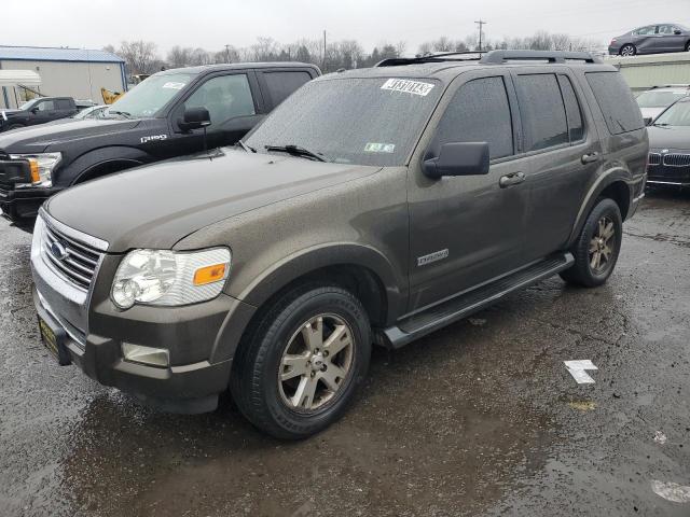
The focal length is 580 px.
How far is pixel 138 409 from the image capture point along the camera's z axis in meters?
3.34

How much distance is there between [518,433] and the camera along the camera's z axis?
308 cm

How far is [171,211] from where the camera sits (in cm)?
273

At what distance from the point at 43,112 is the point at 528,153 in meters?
27.4

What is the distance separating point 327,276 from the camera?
10.1ft

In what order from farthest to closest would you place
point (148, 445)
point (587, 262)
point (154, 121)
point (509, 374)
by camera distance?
point (154, 121) → point (587, 262) → point (509, 374) → point (148, 445)

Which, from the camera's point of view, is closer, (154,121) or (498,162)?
(498,162)

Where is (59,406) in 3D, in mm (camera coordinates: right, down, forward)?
(-1663, 865, 3387)

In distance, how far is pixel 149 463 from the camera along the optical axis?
2865 mm

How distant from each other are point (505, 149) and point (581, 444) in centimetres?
192

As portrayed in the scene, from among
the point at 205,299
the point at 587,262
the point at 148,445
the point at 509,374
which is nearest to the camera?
the point at 205,299

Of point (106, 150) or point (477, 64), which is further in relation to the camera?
point (106, 150)

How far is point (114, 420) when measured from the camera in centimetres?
324

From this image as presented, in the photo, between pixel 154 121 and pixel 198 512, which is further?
pixel 154 121

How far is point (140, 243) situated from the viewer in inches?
99.9

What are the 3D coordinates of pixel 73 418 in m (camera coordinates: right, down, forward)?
(-1.53, 0.90, 3.27)

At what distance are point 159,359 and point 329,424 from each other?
1067 millimetres

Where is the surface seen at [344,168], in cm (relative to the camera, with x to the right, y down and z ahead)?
(0, -51, 330)

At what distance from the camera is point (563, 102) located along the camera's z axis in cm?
441

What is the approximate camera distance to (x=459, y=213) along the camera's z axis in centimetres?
352

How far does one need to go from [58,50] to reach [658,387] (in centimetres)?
7528

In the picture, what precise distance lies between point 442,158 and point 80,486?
244cm

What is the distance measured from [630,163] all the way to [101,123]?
17.0 ft
